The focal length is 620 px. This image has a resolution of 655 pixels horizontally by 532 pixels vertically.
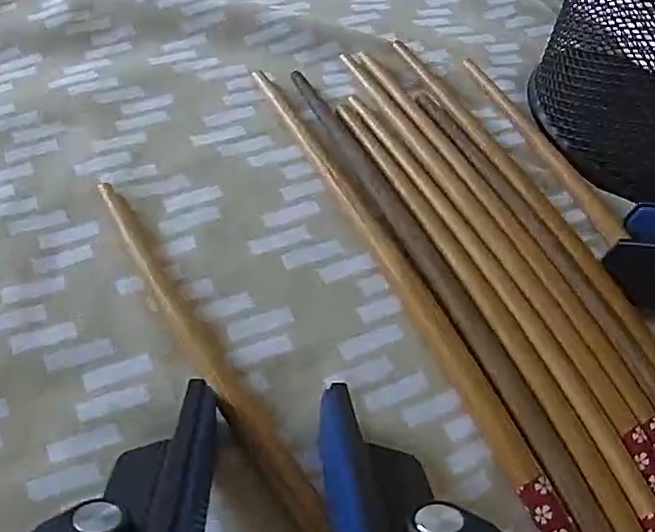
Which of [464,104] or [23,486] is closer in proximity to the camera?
[23,486]

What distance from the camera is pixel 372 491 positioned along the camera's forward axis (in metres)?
0.09

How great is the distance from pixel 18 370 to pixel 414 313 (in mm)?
94

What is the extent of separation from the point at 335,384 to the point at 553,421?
0.05m

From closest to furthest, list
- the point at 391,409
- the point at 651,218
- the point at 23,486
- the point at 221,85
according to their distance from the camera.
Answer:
the point at 23,486 → the point at 391,409 → the point at 651,218 → the point at 221,85

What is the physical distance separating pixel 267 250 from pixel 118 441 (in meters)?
0.06

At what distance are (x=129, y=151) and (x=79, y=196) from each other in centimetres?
2.1

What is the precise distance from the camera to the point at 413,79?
202 millimetres

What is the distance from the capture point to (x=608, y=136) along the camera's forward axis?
0.18m

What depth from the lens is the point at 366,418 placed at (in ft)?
0.43

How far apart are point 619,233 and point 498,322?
0.06 m

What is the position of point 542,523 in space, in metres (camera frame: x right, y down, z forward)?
(0.048, 0.056, 0.120)

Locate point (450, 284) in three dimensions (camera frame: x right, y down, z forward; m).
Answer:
(0.031, 0.005, 0.154)

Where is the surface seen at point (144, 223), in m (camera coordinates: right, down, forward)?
(-0.047, -0.011, 0.154)

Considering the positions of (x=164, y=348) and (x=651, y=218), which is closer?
(x=164, y=348)

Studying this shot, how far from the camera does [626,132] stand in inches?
6.75

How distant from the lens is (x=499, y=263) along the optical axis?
0.16 meters

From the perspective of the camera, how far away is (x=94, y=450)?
0.12 metres

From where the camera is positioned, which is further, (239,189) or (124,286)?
(239,189)

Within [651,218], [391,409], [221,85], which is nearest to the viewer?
[391,409]

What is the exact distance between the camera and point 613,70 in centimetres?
16.5

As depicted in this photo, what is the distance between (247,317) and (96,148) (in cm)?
7.0

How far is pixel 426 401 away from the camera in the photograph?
0.449 feet
